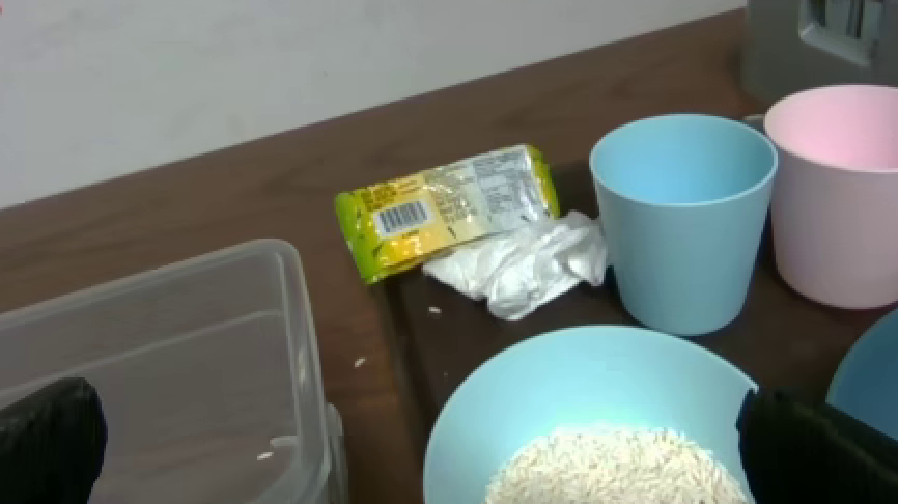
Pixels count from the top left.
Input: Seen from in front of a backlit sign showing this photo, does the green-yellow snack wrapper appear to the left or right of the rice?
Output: Left
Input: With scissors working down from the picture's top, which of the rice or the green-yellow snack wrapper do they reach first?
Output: The green-yellow snack wrapper
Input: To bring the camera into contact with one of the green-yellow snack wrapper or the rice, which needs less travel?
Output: The rice
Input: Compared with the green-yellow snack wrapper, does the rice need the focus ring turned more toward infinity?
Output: No
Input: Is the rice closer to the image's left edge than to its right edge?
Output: No
